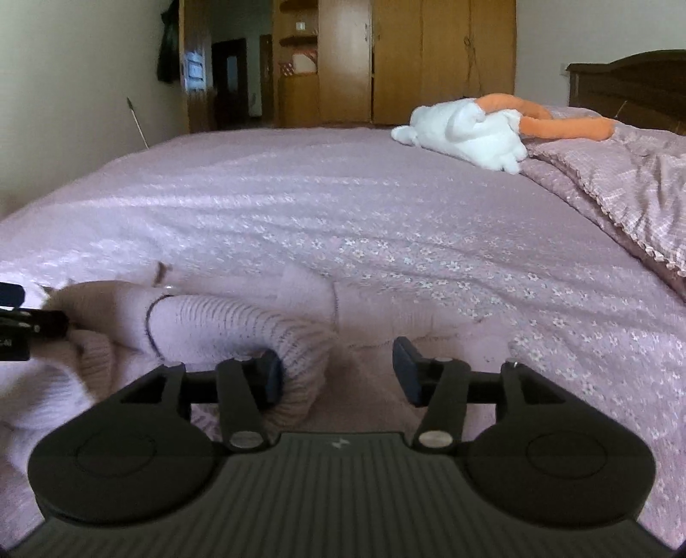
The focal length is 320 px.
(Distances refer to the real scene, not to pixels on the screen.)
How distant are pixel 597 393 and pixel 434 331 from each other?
0.497ft

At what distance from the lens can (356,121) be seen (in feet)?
8.086

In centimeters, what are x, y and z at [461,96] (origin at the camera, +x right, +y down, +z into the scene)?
(101.3, -144.7, 229.2)

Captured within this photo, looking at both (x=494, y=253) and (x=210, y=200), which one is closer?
(x=494, y=253)

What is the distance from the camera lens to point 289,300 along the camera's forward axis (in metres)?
0.279

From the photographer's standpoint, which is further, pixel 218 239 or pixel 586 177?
pixel 586 177

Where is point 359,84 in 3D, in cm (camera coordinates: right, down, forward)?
(14.7, -149.3, 231.1)

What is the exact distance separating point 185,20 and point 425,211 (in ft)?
9.682

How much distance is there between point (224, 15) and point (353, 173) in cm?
382.1

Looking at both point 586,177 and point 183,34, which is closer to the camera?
point 586,177

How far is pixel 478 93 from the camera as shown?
89.28 inches

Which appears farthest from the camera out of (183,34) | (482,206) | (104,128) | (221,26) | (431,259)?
(221,26)

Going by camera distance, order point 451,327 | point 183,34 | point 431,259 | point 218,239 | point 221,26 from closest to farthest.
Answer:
point 451,327 < point 431,259 < point 218,239 < point 183,34 < point 221,26

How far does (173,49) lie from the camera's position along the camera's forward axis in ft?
6.828

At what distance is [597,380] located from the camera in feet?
0.612

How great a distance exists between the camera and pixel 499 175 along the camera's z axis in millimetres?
698

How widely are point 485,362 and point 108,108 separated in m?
2.721

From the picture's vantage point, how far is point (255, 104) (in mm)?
3331

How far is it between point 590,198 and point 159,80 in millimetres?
3212

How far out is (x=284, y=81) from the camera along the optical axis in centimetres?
255.4

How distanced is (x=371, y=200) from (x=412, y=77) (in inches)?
91.37

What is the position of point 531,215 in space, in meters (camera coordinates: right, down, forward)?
(0.327, -0.090, 0.475)

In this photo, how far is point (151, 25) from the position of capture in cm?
186.4
